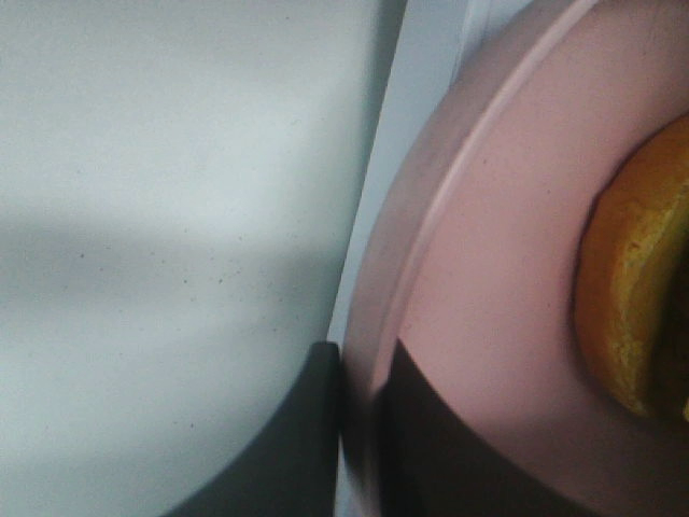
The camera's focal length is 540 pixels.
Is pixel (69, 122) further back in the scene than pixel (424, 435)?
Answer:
yep
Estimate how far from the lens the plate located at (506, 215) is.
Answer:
130 mm
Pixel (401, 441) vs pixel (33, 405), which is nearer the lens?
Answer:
pixel (401, 441)
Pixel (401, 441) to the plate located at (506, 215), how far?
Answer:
69 mm
